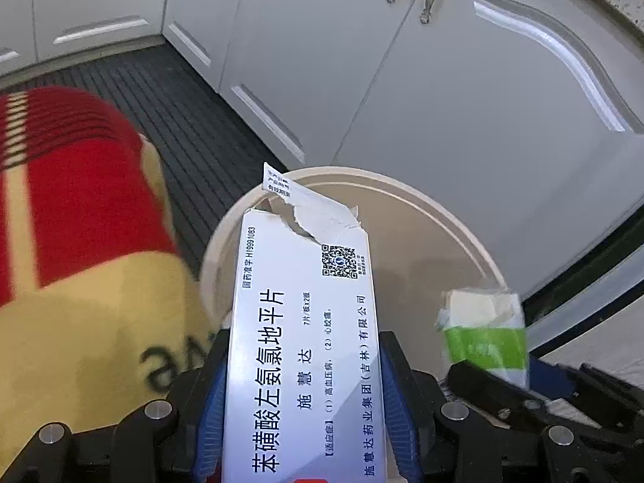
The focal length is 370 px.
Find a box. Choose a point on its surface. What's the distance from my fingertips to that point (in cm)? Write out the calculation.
Where the fingertips would meet: at (304, 350), depth ~ 13.1 cm
Box: at (302, 464), depth ~ 8.8 cm
Ahead = object depth - fingertip depth = 8.8 - 13.1 = -4.3 cm
Right of the fingertips ~ 0.0 cm
Down from the fingertips ~ 2.2 cm
Straight-line distance = sqrt(ahead**2 + right**2 + down**2) = sqrt((-4.3)**2 + 0.0**2 + 2.2**2) = 4.8 cm
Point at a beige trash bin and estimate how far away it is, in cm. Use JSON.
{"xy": [425, 255], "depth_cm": 36.1}
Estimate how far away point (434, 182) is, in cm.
58.7
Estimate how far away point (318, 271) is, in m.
0.12
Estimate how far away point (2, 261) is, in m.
0.12
